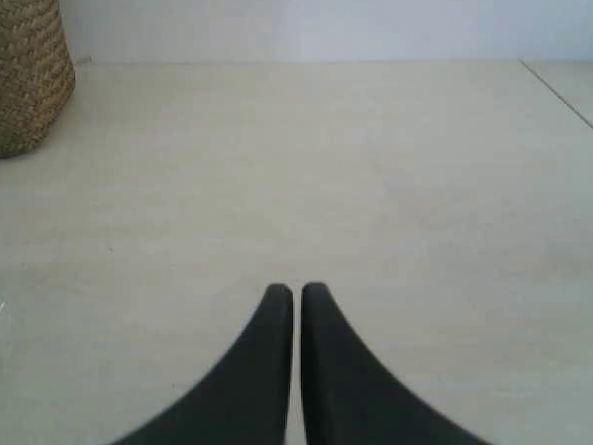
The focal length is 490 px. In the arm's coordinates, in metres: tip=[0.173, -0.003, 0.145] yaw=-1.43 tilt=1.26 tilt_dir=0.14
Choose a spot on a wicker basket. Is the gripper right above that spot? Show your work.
Wicker basket: pixel (22, 68)
Going straight down, the gripper lands: below the picture
Error right in the picture: about -0.245 m
Error up in the picture: about 0.336 m
Picture right, in the arm's axes = (cos(yaw), sin(yaw)) = (cos(-1.43), sin(-1.43)) = (0.140, -0.990)
Picture up, in the arm's axes = (-sin(yaw), cos(yaw)) = (0.990, 0.140)
Move = error right * picture right + error up * picture up = -0.245 * (0.140, -0.990) + 0.336 * (0.990, 0.140) = (0.298, 0.290) m
Goal = tip + move = (0.173, -0.003) + (0.298, 0.290) = (0.471, 0.287) m
Length of the move = sqrt(0.298^2 + 0.290^2) = 0.416 m
Lined up (within 0.02 m)? 0.416 >= 0.02, so no
